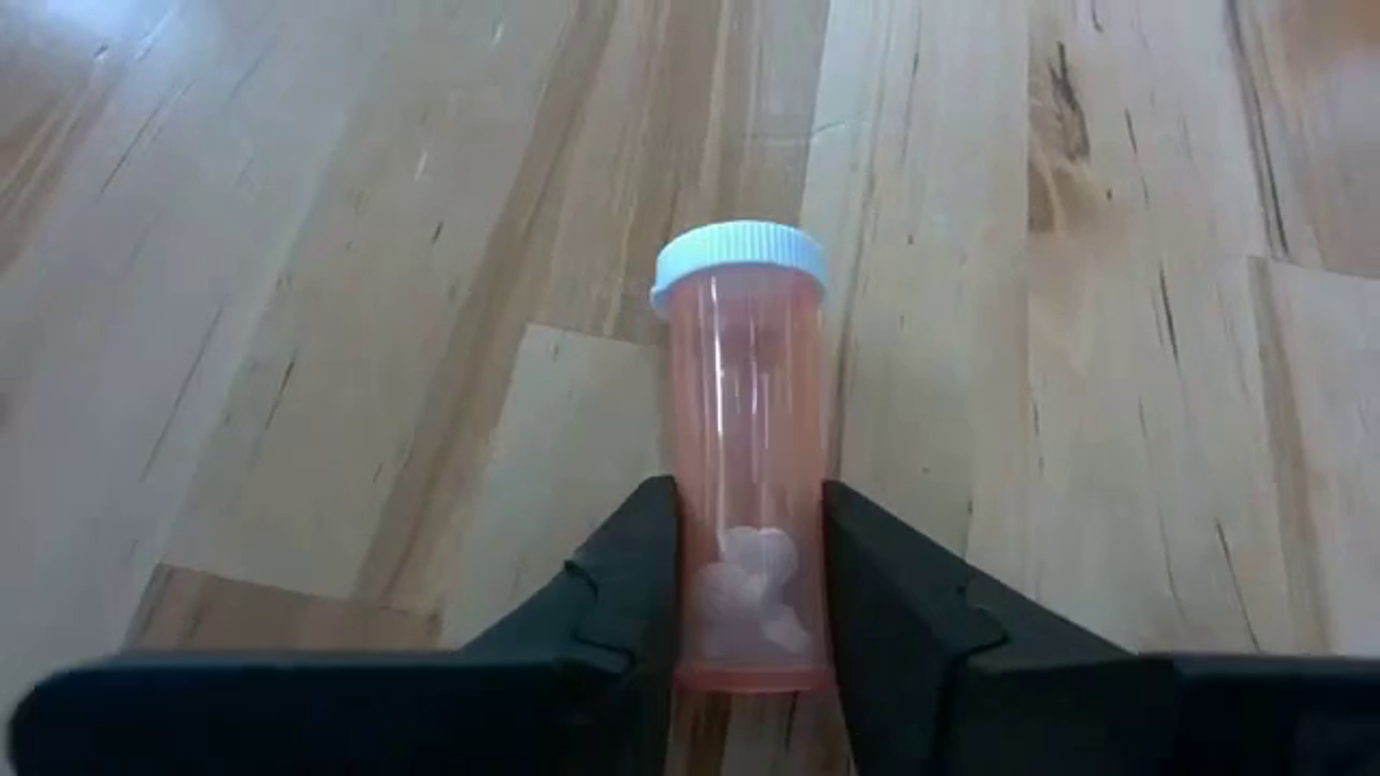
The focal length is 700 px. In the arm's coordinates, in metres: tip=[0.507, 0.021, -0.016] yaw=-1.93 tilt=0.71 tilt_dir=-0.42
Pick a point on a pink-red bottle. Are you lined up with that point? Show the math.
Pink-red bottle: at (742, 389)
Going straight down, the gripper lands at: (759, 515)
Offset right in the picture ≈ -0.005 m
Offset up in the picture ≈ 0.012 m
Picture right, in the arm's axes = (cos(yaw), sin(yaw)) = (cos(-1.93), sin(-1.93)) = (-0.352, -0.936)
Picture up, in the arm's axes = (-sin(yaw), cos(yaw)) = (0.936, -0.352)
Move = offset right × picture right + offset up × picture up = -0.005 × (-0.352, -0.936) + 0.012 × (0.936, -0.352) = (0.013, 0.000) m
Goal = tip + move = (0.507, 0.021) + (0.013, 0.000) = (0.520, 0.021) m
Length of the move = √(0.013² + 0.000²) = 0.013 m
Lined up (within 0.02 m)? 0.013 < 0.02, so yes
